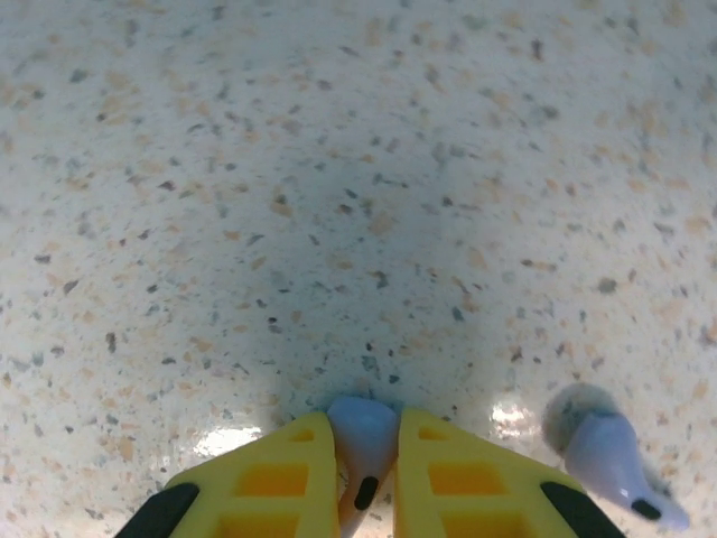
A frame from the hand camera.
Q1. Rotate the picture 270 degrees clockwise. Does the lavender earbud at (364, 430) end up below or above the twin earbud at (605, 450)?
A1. below

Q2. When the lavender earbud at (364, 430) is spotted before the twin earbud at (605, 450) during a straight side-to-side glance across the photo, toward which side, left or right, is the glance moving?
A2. right

